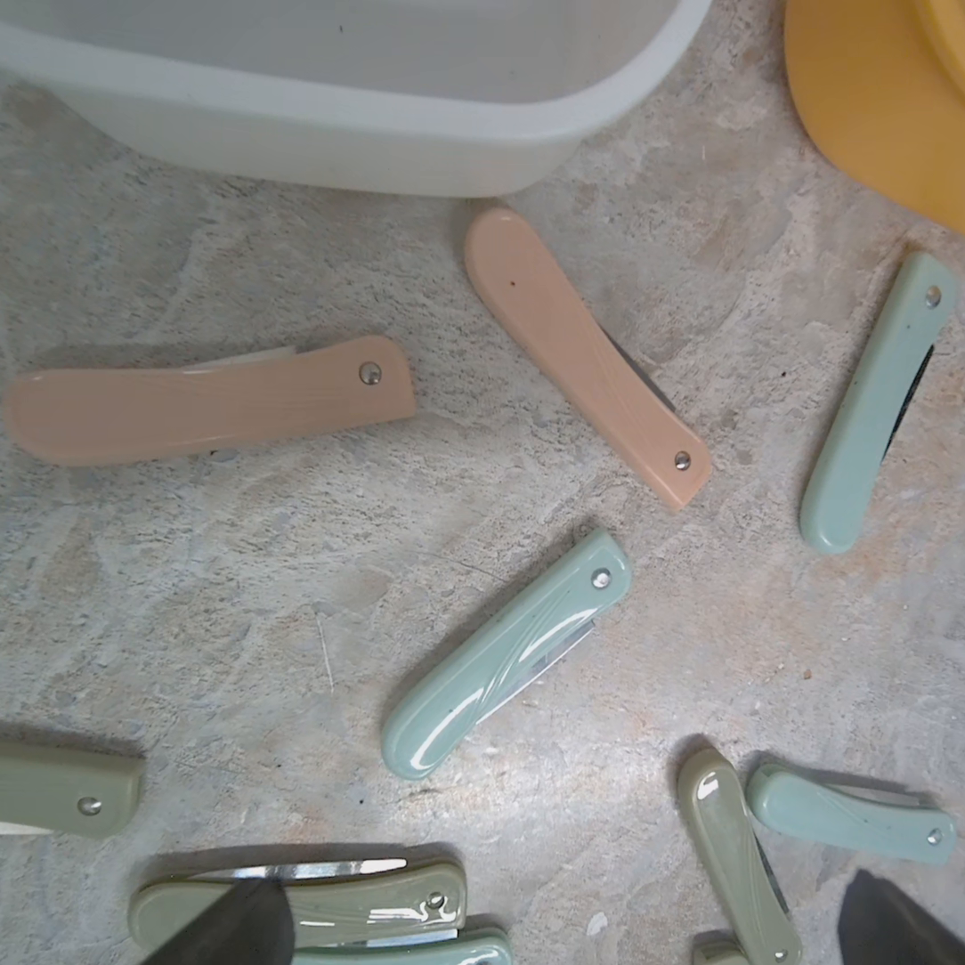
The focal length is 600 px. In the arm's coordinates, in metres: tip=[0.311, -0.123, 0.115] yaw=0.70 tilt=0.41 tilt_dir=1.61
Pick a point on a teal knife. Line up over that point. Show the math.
Teal knife: pixel (516, 647)
Spot straight below the gripper: (490, 685)
Gap right in the image ≈ 0.008 m
Gap up in the image ≈ 0.011 m
Image right, in the arm's axes = (cos(yaw), sin(yaw)) = (cos(0.70), sin(0.70)) = (0.765, 0.644)
Image up, in the arm's axes = (-sin(yaw), cos(yaw)) = (-0.644, 0.765)
Move = gap right * image right + gap up * image up = 0.008 * (0.765, 0.644) + 0.011 * (-0.644, 0.765) = (-0.001, 0.014) m
Goal = tip + move = (0.311, -0.123) + (-0.001, 0.014) = (0.310, -0.109) m
Distance to move = sqrt((-0.001)^2 + 0.014^2) = 0.014 m
Lined up to begin with (within 0.02 m)? 0.014 < 0.02, so yes
